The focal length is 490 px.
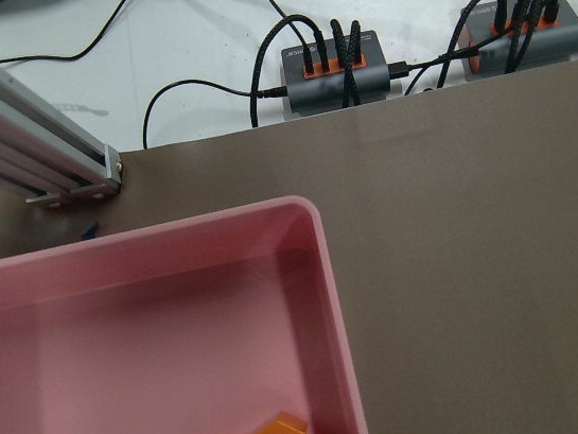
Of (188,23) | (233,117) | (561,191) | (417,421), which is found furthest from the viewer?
(188,23)

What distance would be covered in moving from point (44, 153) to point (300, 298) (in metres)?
0.185

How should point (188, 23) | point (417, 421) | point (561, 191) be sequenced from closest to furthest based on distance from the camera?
point (417, 421) < point (561, 191) < point (188, 23)

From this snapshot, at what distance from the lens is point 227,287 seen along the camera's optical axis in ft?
1.131

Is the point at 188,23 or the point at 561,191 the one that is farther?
the point at 188,23

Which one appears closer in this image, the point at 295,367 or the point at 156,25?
the point at 295,367

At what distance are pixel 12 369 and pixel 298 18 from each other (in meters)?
0.342

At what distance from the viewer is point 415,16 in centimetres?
49.0

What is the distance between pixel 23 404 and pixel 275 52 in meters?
0.378

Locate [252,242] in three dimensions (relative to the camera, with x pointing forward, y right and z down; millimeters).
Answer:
(311, -23, 16)

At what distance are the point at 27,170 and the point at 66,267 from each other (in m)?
0.071

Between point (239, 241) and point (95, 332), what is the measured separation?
134 millimetres

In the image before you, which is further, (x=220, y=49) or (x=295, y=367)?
(x=220, y=49)

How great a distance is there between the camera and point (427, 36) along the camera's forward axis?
482 mm

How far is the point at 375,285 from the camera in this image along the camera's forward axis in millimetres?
335

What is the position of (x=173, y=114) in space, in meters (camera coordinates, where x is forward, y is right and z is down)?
(0.496, -0.117, -0.104)

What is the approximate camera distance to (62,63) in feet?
1.722

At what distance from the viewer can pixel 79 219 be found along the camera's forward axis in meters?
0.366

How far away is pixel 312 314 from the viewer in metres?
0.335

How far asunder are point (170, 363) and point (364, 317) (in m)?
0.136

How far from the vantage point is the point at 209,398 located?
330mm

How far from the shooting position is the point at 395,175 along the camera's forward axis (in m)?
0.349

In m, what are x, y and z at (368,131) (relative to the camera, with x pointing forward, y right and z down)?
(0.358, 0.058, -0.063)
